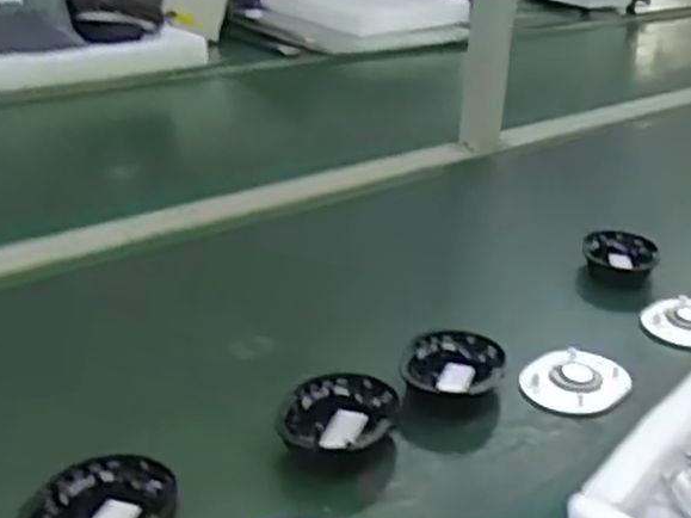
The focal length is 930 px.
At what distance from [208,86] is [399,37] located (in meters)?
0.491

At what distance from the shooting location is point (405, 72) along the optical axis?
5.237ft

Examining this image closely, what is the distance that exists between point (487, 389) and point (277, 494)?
18.9 centimetres

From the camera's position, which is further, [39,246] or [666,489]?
[39,246]

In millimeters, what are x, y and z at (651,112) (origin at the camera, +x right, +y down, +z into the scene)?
(478, -229, 1417)

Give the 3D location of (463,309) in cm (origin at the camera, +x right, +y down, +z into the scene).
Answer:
(12.8, 5.5, 99.7)

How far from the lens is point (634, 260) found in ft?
2.882

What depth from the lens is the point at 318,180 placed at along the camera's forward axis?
102.4cm

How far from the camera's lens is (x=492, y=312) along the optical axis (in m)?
1.014

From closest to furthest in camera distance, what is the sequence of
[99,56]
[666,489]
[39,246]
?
[666,489] → [39,246] → [99,56]

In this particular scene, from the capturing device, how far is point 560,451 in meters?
0.611

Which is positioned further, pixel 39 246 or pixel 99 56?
pixel 99 56

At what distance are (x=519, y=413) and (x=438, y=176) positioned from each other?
49.3cm

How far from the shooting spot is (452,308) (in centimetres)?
99.1

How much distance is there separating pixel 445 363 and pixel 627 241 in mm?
290

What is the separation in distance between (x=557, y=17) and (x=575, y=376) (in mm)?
1533

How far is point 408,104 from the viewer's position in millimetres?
1537

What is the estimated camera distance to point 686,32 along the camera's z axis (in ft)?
6.788

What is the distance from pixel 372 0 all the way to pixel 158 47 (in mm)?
523

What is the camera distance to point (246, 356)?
2.345 feet

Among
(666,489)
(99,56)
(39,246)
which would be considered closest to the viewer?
(666,489)

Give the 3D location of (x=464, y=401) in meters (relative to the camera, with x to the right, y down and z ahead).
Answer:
(0.082, 0.098, 0.634)
